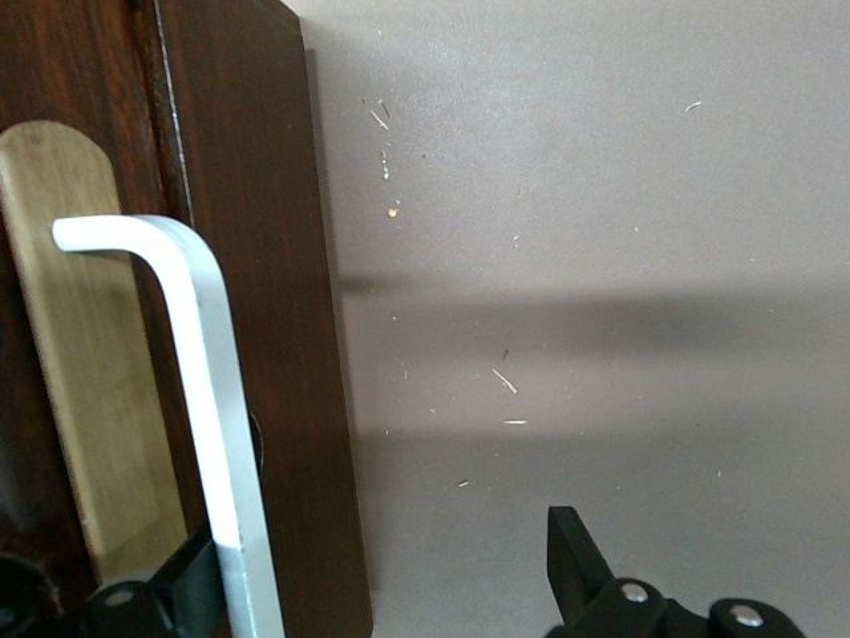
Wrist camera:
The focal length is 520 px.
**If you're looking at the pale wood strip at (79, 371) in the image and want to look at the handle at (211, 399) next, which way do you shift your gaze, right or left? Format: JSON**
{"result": "right"}

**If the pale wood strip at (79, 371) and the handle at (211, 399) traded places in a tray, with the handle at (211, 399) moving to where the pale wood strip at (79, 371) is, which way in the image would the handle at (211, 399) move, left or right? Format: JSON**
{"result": "left"}

